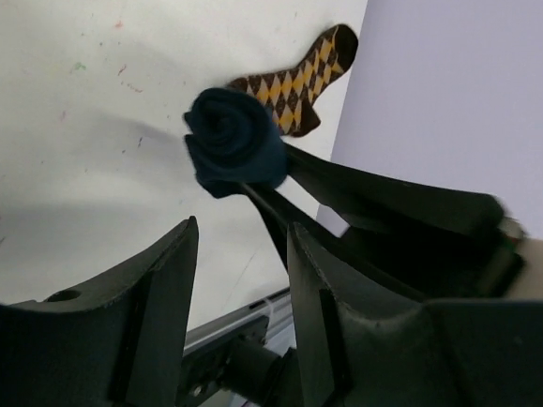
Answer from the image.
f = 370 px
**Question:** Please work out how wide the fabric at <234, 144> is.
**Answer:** 4.4 centimeters

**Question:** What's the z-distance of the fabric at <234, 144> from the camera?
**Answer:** 16.7 centimeters

